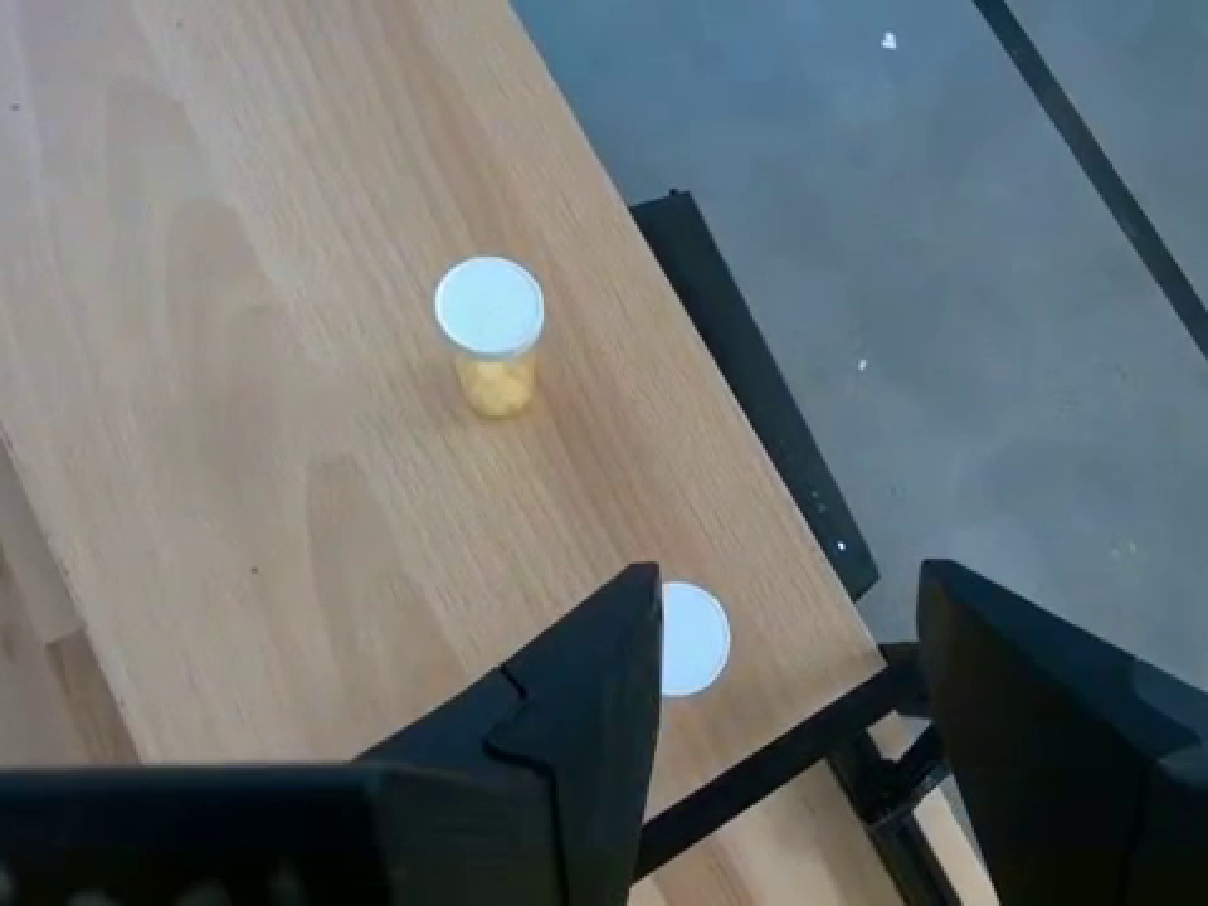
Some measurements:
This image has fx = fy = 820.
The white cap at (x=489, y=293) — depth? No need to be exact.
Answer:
Estimated at 21 cm.
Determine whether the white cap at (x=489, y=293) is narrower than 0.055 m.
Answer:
Yes
